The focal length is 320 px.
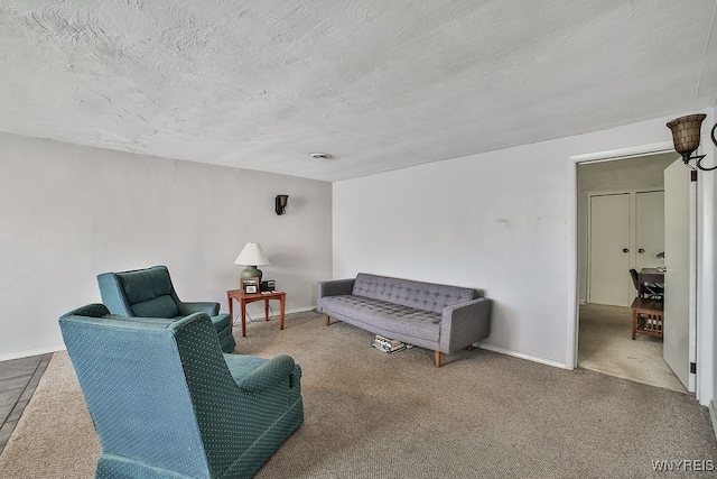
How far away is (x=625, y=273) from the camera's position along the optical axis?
18.1ft

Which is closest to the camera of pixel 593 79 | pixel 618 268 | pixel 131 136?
pixel 593 79

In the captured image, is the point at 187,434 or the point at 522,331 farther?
the point at 522,331

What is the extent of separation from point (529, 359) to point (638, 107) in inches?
92.7

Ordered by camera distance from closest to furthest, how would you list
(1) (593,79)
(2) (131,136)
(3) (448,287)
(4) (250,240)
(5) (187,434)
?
(5) (187,434), (1) (593,79), (2) (131,136), (3) (448,287), (4) (250,240)

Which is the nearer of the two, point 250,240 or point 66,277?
point 66,277

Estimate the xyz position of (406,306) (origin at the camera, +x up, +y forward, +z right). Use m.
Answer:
(-0.84, 4.04, 0.59)

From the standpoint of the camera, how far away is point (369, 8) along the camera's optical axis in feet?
4.41

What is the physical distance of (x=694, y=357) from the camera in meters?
2.48

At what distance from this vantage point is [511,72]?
187cm

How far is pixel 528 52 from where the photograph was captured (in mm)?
1663

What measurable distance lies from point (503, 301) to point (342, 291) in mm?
2216

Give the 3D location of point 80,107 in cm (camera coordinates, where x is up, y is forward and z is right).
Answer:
(97, 239, -205)

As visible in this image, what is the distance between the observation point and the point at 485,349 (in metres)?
3.56

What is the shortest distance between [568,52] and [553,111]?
886 millimetres

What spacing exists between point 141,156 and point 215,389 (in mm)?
3502

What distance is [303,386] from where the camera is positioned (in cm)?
267

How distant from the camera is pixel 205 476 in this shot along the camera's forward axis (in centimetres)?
138

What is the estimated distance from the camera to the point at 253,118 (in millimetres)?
2600

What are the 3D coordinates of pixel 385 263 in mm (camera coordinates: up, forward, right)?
(-343, 4734, 400)

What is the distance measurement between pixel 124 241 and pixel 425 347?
353cm

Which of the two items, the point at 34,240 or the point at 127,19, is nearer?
the point at 127,19

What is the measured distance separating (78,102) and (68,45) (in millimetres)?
907
